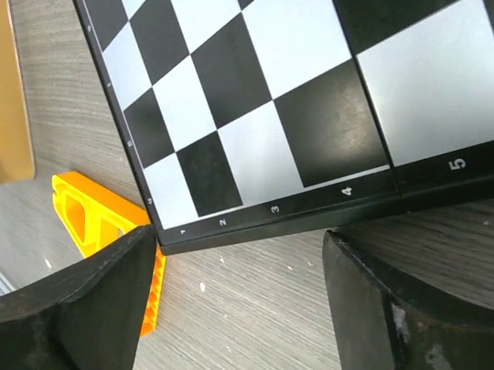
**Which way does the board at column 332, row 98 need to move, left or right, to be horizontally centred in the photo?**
Left.

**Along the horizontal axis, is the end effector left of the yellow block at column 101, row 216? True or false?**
False.

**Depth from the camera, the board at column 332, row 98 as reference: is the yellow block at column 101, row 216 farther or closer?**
Farther.

